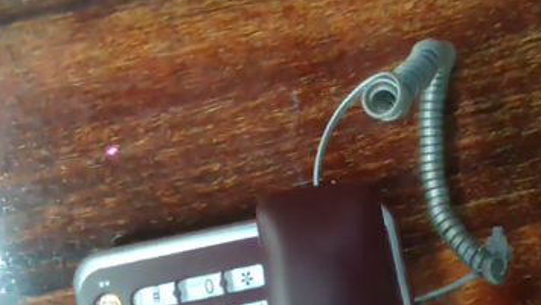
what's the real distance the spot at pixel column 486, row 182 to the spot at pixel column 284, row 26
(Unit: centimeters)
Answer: 13.5 centimetres
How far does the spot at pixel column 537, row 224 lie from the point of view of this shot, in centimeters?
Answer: 35.8 centimetres
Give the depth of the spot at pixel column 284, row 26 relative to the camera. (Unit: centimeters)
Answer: 36.3 centimetres
